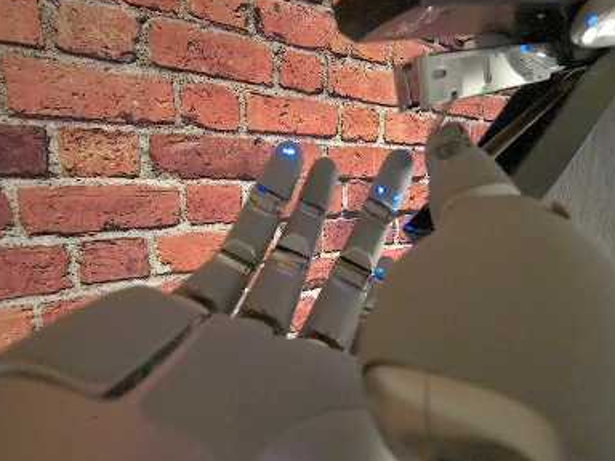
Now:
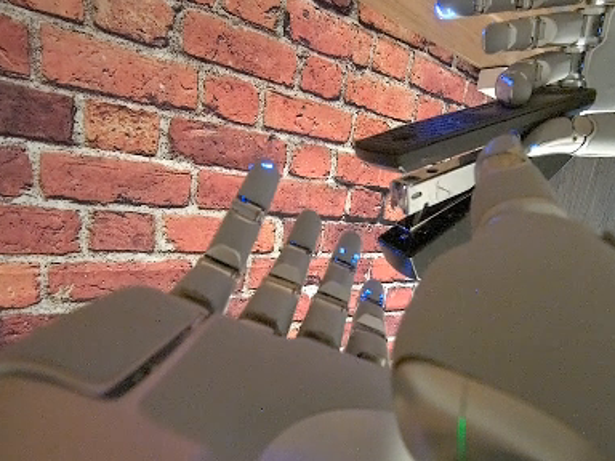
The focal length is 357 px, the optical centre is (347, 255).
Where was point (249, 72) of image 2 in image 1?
[224, 76]
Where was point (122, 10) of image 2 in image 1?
[84, 29]
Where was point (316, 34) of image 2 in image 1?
[290, 27]
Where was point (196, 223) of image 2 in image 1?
[190, 240]
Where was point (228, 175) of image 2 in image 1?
[216, 186]
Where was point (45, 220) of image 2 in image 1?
[32, 258]
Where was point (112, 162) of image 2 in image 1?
[95, 189]
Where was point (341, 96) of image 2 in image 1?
[324, 89]
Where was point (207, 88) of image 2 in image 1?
[183, 99]
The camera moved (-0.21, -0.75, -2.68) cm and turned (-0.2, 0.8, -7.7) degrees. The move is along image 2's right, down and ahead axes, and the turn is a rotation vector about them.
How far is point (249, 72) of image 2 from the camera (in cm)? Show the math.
In image 1: (224, 76)
Lens distortion: small, but non-square pixels can throw off triangulation
Depth by eye ≈ 56.0 cm
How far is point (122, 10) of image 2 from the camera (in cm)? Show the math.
In image 1: (84, 29)
Lens distortion: small, but non-square pixels can throw off triangulation
Depth by eye ≈ 45.8 cm
